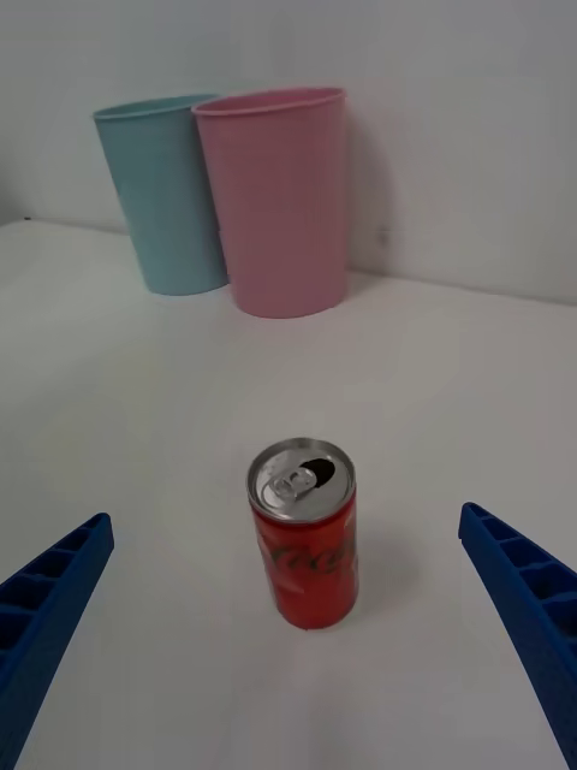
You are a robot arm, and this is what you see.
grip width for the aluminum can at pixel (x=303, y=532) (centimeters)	5
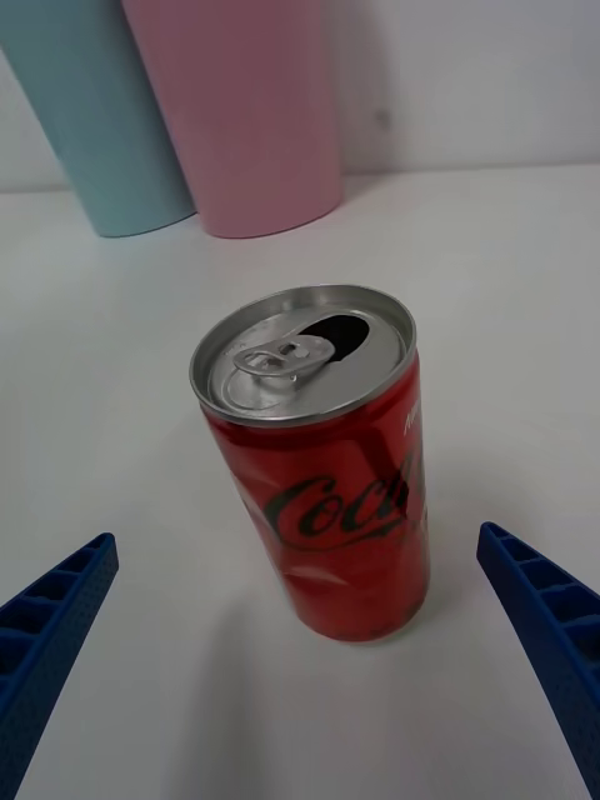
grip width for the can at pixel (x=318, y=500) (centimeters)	5
